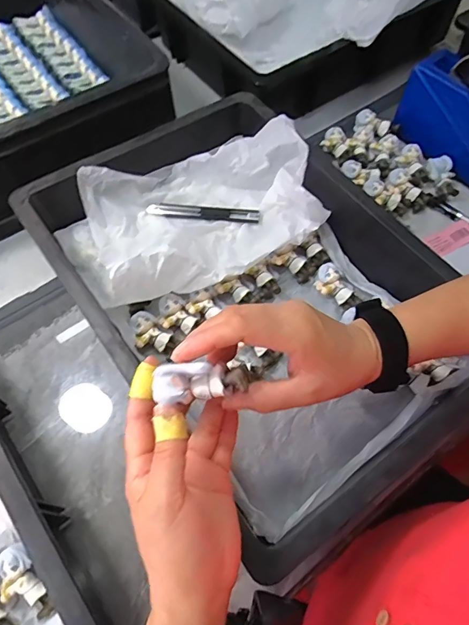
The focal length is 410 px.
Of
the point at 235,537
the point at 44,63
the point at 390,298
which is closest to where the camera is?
the point at 235,537

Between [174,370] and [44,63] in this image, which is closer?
[174,370]

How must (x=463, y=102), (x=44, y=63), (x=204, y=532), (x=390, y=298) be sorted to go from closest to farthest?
(x=204, y=532) → (x=390, y=298) → (x=463, y=102) → (x=44, y=63)

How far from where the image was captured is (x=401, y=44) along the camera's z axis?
0.600 metres

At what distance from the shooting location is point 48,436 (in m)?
0.414

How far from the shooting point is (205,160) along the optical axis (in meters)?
0.512

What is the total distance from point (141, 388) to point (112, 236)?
11.16 inches

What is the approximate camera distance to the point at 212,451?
0.278m

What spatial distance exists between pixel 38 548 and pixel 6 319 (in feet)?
0.940

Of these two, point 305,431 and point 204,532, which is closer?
point 204,532

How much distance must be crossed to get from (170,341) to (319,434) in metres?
0.182

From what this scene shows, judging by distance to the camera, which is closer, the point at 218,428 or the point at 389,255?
the point at 218,428

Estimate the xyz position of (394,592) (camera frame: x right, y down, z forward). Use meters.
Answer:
(0.106, 0.186, 0.250)

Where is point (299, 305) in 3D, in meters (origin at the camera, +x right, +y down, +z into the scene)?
(0.044, -0.004, 0.271)

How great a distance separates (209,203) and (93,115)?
0.159m

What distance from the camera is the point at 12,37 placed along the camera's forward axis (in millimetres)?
695

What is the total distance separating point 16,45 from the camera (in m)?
0.687

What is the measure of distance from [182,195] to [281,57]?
30.2cm

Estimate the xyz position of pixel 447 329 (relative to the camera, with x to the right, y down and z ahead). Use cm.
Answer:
(16.8, 1.4, 31.2)

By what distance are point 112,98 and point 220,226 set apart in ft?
0.611

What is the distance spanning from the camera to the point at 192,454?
0.272 metres

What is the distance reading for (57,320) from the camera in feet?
1.589

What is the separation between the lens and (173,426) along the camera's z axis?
0.787 ft
